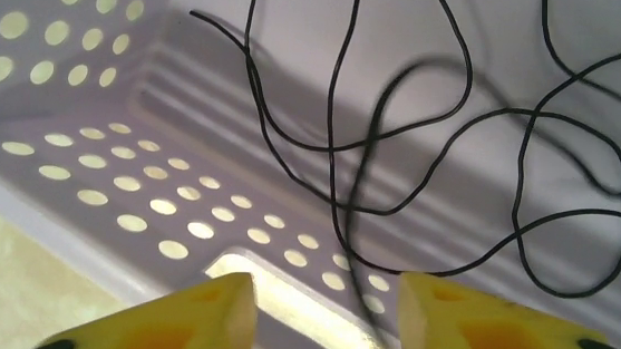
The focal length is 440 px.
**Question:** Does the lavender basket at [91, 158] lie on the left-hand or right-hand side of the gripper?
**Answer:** left

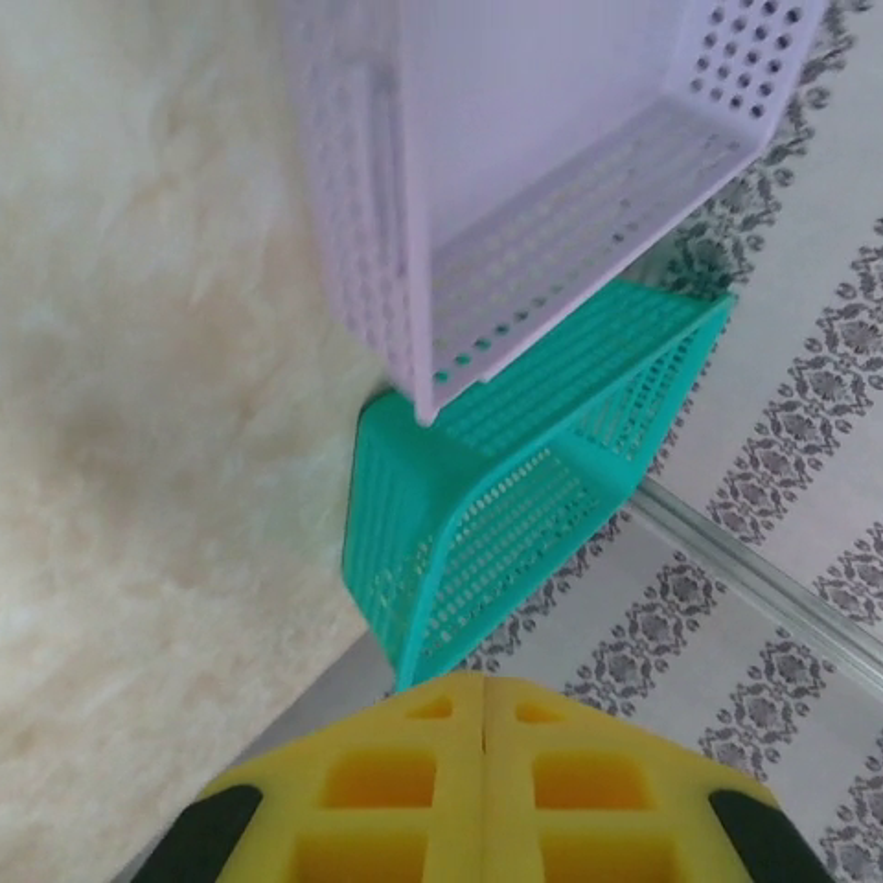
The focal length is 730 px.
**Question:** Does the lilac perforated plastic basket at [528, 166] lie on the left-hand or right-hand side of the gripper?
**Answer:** right

